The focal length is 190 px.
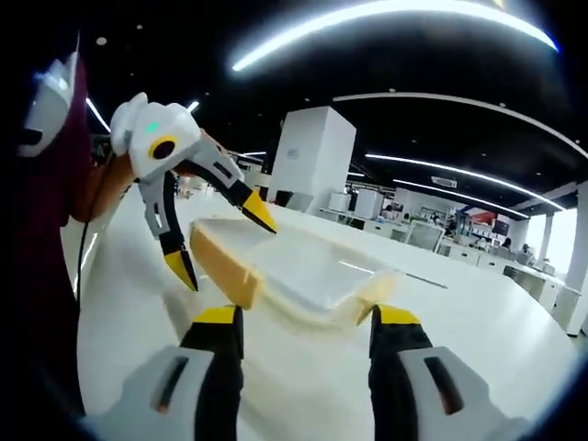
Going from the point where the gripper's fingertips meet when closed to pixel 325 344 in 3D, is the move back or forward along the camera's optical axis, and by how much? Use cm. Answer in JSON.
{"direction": "forward", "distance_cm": 3.5}

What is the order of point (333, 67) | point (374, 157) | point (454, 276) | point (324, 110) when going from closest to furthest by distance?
point (454, 276) < point (333, 67) < point (324, 110) < point (374, 157)

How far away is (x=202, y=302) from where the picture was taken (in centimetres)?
18.1

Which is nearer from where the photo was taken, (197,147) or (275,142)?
(197,147)

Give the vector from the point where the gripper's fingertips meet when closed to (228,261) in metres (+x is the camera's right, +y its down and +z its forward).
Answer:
(-0.064, -0.030, -0.004)

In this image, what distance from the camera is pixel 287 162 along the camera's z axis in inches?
140.02

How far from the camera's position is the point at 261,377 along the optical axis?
10.9cm

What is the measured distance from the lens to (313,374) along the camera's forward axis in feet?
0.401

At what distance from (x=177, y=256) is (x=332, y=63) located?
2951 millimetres

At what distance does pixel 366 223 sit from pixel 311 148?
1.615 metres

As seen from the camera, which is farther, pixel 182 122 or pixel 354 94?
pixel 354 94

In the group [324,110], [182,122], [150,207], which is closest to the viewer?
[182,122]

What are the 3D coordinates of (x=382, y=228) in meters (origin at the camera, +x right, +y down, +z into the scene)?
(1.030, 0.059, 2.450)

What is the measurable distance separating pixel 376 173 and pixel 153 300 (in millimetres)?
5775

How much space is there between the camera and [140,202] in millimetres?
564

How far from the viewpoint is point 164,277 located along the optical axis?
19.8 centimetres

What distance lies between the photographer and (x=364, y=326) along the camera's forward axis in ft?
0.665

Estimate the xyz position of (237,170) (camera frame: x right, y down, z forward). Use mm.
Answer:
(-77, -61, 206)

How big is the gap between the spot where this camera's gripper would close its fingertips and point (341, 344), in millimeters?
80

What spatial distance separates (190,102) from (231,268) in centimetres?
518.7

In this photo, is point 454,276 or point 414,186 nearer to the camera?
point 454,276

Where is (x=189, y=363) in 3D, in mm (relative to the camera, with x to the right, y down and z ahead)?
(-42, 50, 47)

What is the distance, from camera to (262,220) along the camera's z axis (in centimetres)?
21.5

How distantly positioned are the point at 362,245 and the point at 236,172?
0.593 meters

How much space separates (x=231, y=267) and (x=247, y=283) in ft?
0.067

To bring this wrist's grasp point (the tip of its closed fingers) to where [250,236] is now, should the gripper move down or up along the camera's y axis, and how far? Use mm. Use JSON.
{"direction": "up", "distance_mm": 42}

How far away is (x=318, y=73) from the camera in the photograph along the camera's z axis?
227.8 centimetres
